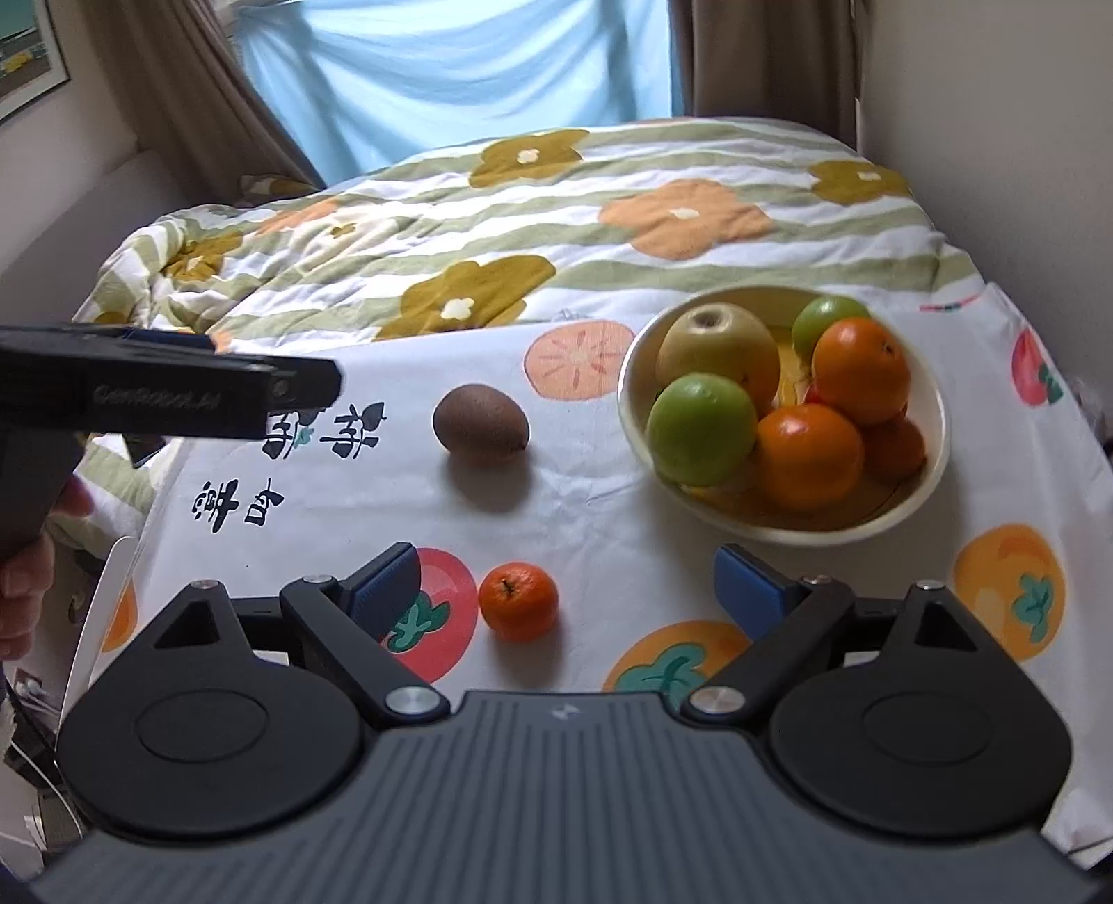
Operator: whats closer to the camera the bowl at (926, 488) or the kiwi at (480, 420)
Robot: Looks like the bowl.
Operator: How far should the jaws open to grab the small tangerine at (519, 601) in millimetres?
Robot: Probably around 38 mm.
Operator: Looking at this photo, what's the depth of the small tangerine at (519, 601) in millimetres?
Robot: Looks like 228 mm.
